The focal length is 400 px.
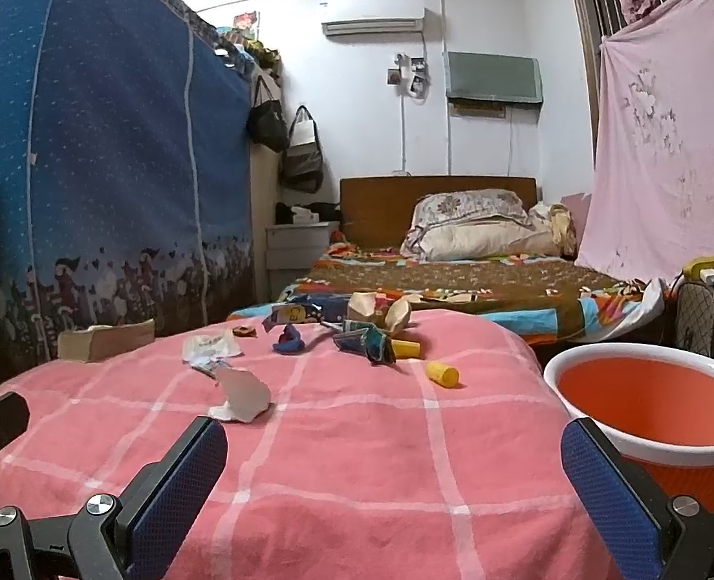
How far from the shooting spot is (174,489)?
7.8 centimetres

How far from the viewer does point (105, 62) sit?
0.856 m

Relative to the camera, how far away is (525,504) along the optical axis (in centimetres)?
15.9

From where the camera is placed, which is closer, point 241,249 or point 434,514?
point 434,514

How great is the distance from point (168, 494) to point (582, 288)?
1.452 meters

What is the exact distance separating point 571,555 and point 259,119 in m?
2.342

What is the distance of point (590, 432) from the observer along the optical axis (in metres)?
0.089

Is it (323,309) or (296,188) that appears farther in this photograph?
(296,188)

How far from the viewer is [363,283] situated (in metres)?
1.557

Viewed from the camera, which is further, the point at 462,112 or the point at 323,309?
the point at 462,112

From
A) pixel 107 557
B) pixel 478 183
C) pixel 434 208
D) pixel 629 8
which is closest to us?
pixel 107 557

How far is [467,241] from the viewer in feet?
7.295

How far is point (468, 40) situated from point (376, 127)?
1060 millimetres

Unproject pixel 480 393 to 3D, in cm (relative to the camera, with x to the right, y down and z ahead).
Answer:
(9.1, 7.7, 27.8)

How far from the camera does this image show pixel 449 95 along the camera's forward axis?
263.7 centimetres

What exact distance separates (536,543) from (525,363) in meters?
0.233

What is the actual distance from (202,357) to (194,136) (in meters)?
1.378

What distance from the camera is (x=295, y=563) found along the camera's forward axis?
133 millimetres

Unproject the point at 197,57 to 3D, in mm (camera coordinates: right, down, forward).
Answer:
(-705, -1001, 1408)

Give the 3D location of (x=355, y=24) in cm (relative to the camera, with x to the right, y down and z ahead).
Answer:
(-5.4, -204.4, 258.1)

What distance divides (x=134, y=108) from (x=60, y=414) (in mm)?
1132

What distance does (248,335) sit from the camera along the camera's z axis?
0.468 metres

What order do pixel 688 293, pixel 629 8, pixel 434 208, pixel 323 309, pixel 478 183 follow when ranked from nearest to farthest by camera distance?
pixel 323 309
pixel 688 293
pixel 629 8
pixel 434 208
pixel 478 183
